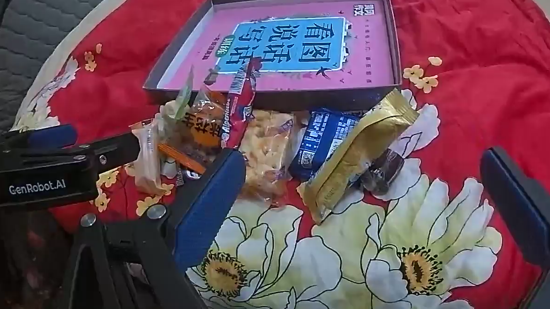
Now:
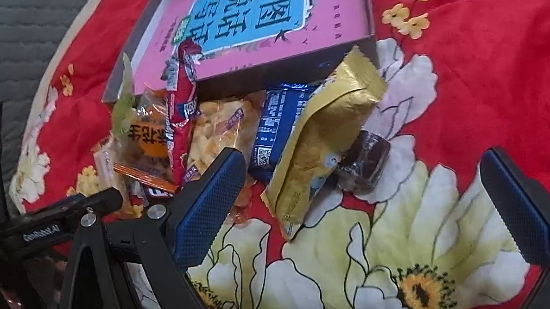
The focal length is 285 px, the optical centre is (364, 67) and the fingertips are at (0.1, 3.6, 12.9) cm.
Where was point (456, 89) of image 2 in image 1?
[453, 131]
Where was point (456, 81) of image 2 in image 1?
[454, 126]
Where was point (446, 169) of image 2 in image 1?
[442, 182]
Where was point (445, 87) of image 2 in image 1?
[446, 129]
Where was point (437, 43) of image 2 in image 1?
[442, 98]
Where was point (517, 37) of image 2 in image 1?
[502, 101]
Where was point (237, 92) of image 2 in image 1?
[282, 108]
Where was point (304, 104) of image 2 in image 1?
[345, 124]
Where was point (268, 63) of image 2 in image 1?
[310, 91]
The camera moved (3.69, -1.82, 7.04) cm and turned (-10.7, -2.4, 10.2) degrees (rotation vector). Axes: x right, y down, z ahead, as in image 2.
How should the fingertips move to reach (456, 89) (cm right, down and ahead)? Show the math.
Match in image 1: (453, 131)
Lens distortion: too large to triangulate
Depth ≈ 17.7 cm
Right of the camera ≈ 5.9 cm
Down from the camera ≈ 1.4 cm
Offset = (right, down, depth) - fingertips = (5.9, 1.4, 17.7) - (0.1, 3.6, 12.9) = (5.8, -2.2, 4.8) cm
Would the fingertips close on that exact spot? no
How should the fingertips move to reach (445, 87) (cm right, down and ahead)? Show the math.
Match in image 1: (446, 129)
Lens distortion: too large to triangulate
Depth ≈ 18.2 cm
Right of the camera = (x - centre x) × depth / focal length = (445 - 364) × 18.2 / 285 = 5.2 cm
Down from the camera = (y - centre y) × depth / focal length = (87 - 67) × 18.2 / 285 = 1.3 cm
Offset = (right, down, depth) - fingertips = (5.2, 1.3, 18.2) - (0.1, 3.6, 12.9) = (5.1, -2.3, 5.3) cm
Would the fingertips close on that exact spot? no
